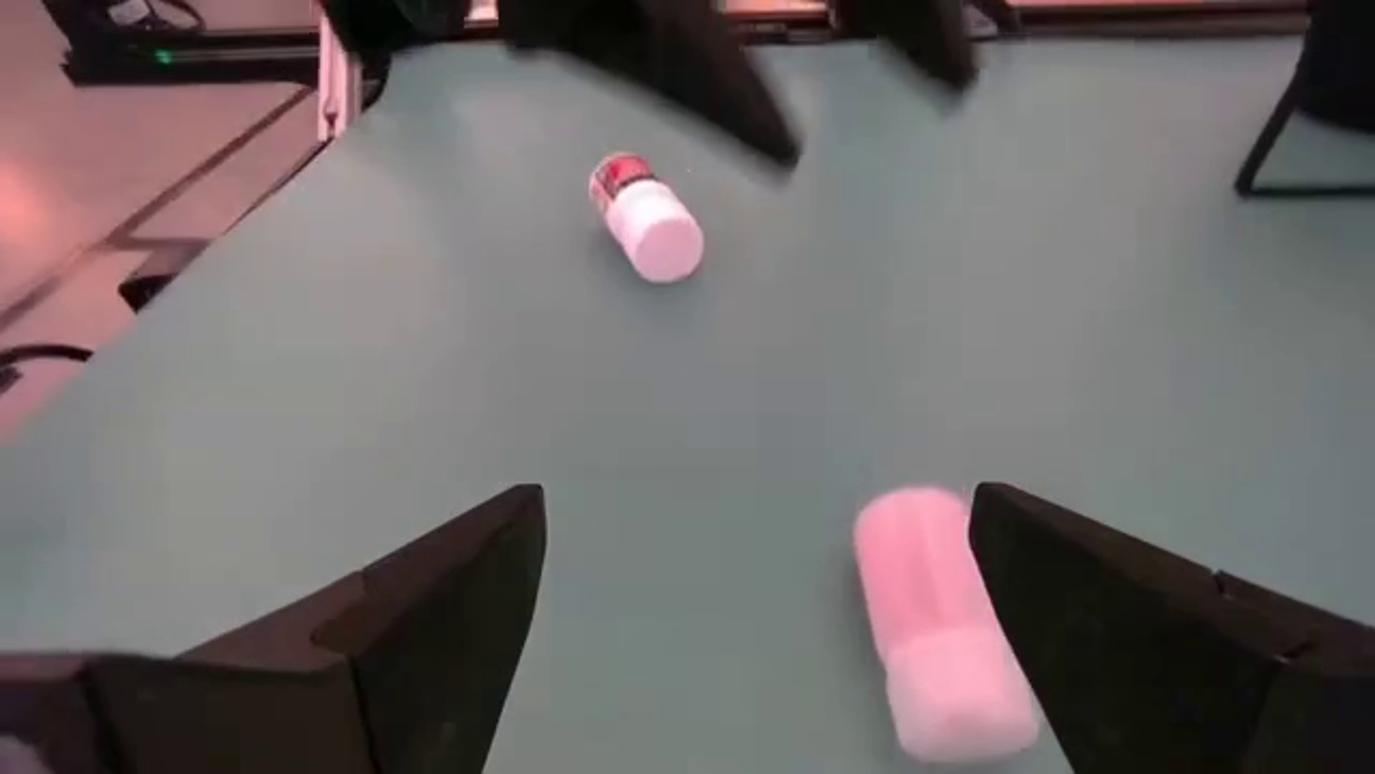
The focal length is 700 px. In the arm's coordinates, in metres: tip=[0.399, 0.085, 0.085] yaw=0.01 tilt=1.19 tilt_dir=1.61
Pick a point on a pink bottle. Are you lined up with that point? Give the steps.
Pink bottle: pixel (961, 701)
Where the gripper would land if lowered vertically: (762, 749)
Error right in the picture ≈ 0.044 m
Error up in the picture ≈ -0.001 m
Picture right, in the arm's axes = (cos(yaw), sin(yaw)) = (cos(0.01), sin(0.01)) = (1.000, 0.010)
Picture up, in the arm's axes = (-sin(yaw), cos(yaw)) = (-0.010, 1.000)
Move = error right × picture right + error up × picture up = 0.044 × (1.000, 0.010) + (-0.001) × (-0.010, 1.000) = (0.044, -0.001) m
Target = tip + move = (0.399, 0.085) + (0.044, -0.001) = (0.443, 0.084) m
Length of the move = √(0.044² + (-0.001)²) = 0.044 m
Lined up (within 0.02 m)? 0.044 ≥ 0.02, so no
